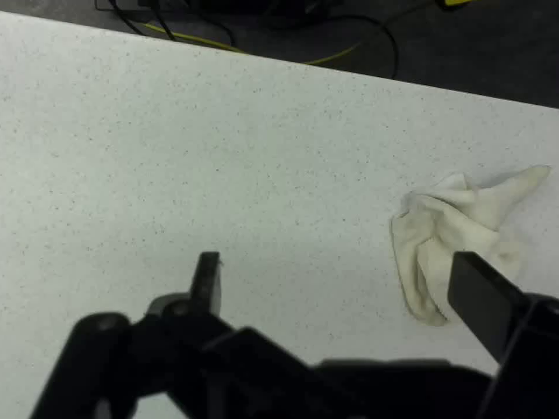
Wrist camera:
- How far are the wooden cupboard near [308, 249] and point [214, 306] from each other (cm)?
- I don't see a wooden cupboard.
